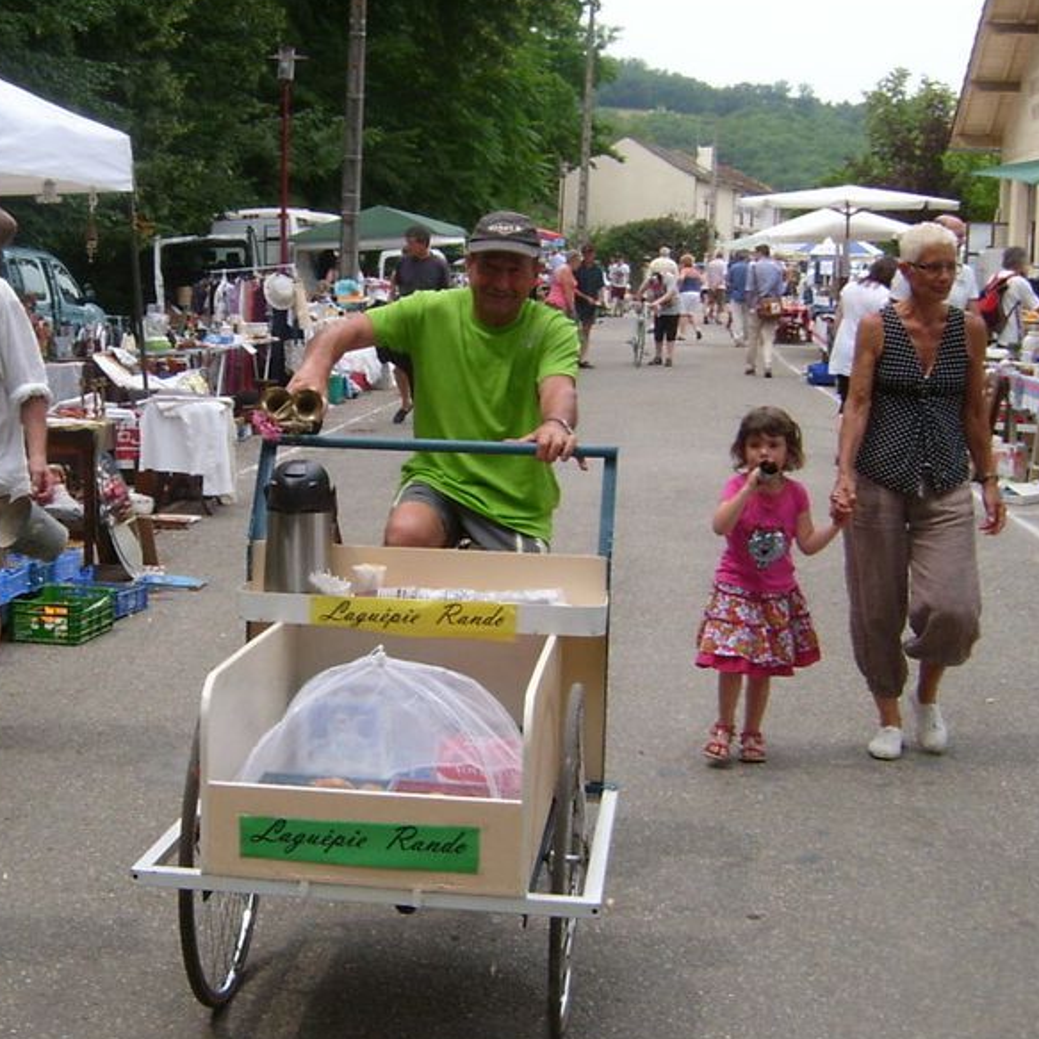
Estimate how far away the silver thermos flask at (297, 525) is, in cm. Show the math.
Edges: (304, 458), (301, 593)
True span ≈ 34.1 cm
Span in pixels = √((304 - 301)² + (593 - 458)²) = 135 px
Focal length ≈ 1820 px
Depth = focal length × true span / span in pixels = 1820 × 34.1 / 135 = 459.7 cm
